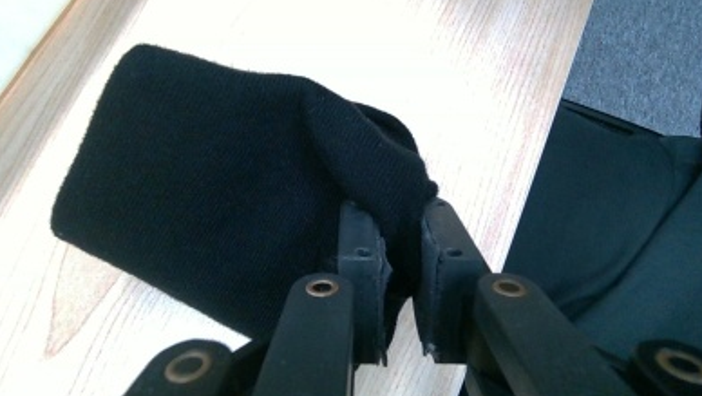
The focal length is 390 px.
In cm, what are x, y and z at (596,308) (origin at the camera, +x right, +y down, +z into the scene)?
(11.9, 5.4, 18.8)

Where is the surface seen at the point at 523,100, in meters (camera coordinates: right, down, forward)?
(0.065, -0.037, 0.147)

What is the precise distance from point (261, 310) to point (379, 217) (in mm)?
34

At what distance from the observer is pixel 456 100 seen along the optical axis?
147 mm

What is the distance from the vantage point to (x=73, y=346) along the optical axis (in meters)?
0.130

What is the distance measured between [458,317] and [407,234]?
0.022 metres

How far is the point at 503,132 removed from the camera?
14.4 cm

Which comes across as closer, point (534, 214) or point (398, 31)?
point (398, 31)

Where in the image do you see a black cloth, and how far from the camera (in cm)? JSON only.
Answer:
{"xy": [214, 178], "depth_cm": 8.6}

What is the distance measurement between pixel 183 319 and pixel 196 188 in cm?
6.8

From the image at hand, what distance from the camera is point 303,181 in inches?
3.60

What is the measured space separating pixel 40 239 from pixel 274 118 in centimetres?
11.0

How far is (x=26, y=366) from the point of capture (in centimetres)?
12.9

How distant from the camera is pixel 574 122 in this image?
0.694 feet

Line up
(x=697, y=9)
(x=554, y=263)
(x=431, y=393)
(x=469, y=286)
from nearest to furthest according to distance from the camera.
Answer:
(x=469, y=286) < (x=431, y=393) < (x=554, y=263) < (x=697, y=9)

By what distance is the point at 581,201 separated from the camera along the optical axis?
200mm

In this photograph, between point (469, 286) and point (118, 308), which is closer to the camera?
point (469, 286)

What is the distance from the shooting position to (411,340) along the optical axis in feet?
0.422
